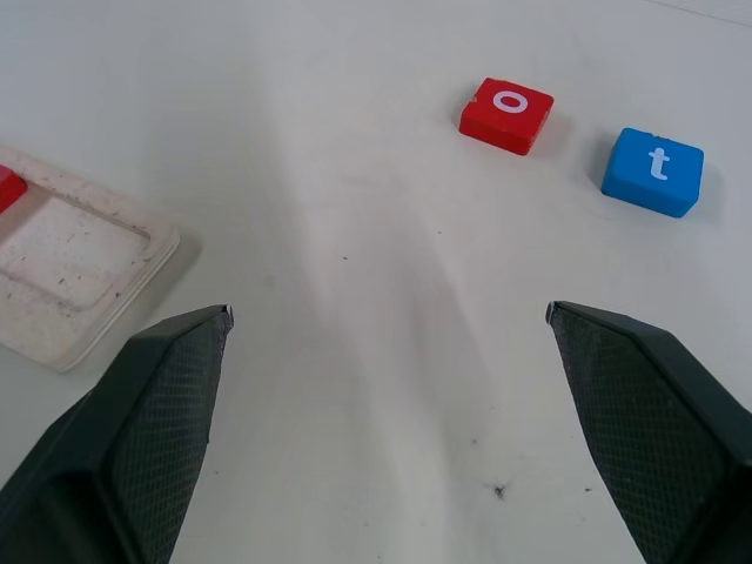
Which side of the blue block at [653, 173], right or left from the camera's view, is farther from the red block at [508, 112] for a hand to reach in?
right
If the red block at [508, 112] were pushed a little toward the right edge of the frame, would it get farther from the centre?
yes
